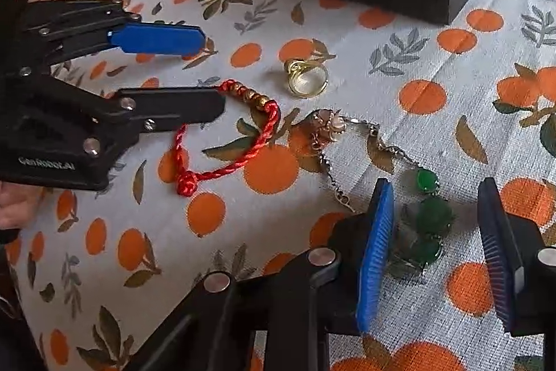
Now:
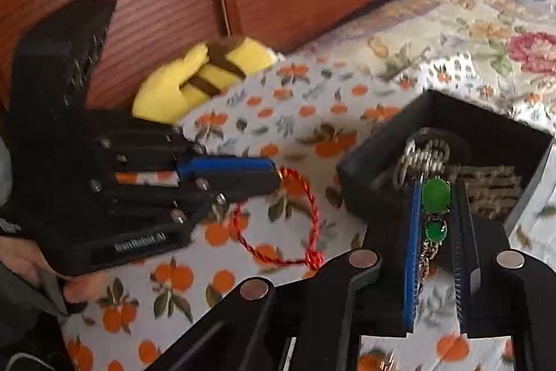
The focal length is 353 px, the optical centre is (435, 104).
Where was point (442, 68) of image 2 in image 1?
out of view
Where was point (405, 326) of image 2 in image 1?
on the gripper
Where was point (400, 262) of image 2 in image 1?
on the gripper
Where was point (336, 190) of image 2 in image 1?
out of view
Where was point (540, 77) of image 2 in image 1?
out of view
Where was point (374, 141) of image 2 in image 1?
out of view
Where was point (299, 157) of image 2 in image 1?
out of view
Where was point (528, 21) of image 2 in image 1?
out of view
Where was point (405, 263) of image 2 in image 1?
on the gripper
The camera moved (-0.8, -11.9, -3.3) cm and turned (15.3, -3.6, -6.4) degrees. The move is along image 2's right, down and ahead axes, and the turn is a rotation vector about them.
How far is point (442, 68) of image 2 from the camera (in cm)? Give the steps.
In image 1: out of view, so can't triangulate
Estimated depth ≈ 92.9 cm
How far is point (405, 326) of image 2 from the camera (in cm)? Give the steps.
In image 1: it moves with the camera, so can't triangulate
Estimated depth ≈ 6.3 cm
